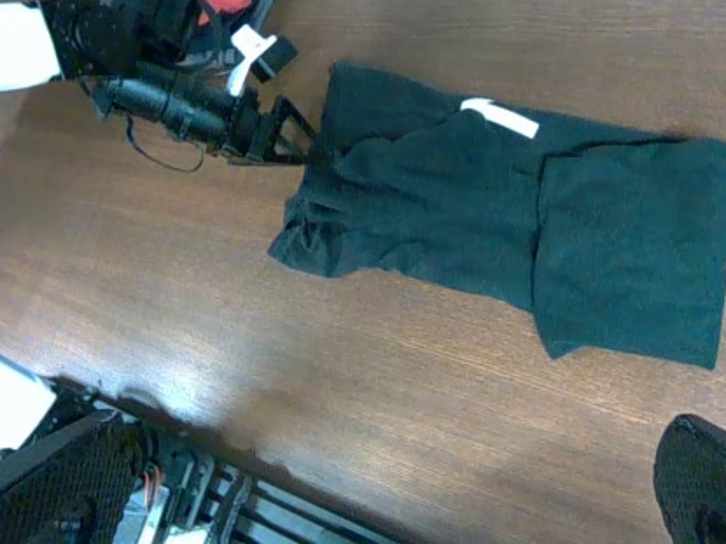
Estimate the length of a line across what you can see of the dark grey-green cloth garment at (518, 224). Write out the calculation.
Physical span ≈ 37.3 cm
Edges: (302, 179), (725, 268)
Span in the image = √((725 - 302)² + (268 - 179)²) = 432 px
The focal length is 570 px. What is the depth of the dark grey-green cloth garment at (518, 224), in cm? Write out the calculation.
Depth = focal length × physical span / span in the image = 570 × 37.3 / 432 = 49.2 cm
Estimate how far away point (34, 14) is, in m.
0.409
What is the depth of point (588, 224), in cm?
46.1
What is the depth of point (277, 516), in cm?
49.0
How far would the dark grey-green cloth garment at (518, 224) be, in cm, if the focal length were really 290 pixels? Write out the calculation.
Depth = focal length × physical span / span in the image = 290 × 37.3 / 432 = 25.0 cm
